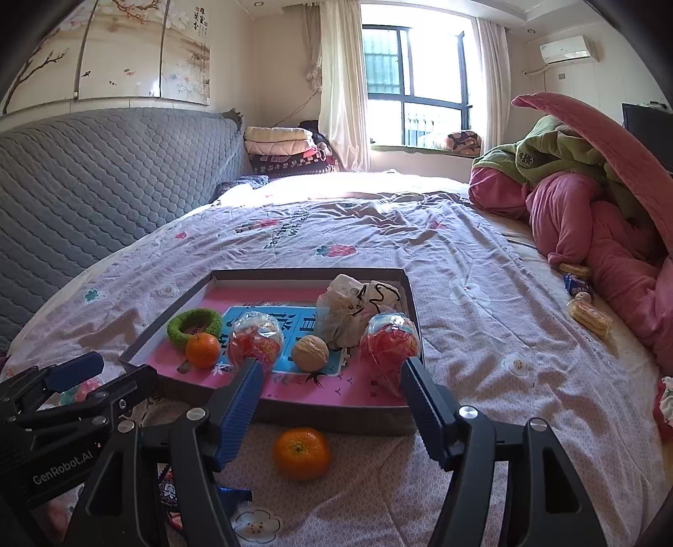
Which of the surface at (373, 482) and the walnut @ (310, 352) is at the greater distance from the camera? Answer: the walnut @ (310, 352)
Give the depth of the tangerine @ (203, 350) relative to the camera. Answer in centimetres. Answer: 22.8 centimetres
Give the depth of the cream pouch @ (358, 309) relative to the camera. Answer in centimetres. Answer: 25.9 centimetres
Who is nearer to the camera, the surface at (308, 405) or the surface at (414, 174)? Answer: the surface at (308, 405)
